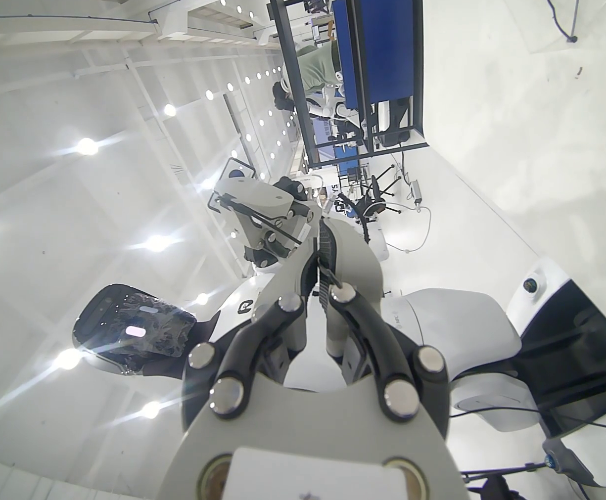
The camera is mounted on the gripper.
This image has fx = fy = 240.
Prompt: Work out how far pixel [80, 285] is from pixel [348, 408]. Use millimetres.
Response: 4146 mm

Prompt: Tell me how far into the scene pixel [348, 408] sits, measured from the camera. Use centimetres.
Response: 6.0 cm

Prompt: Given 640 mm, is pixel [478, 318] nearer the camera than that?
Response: yep

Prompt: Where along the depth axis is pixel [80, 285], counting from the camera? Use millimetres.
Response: 2997 mm

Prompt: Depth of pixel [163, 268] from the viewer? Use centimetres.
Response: 403.9 cm

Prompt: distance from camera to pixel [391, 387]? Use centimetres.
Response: 6.2 cm

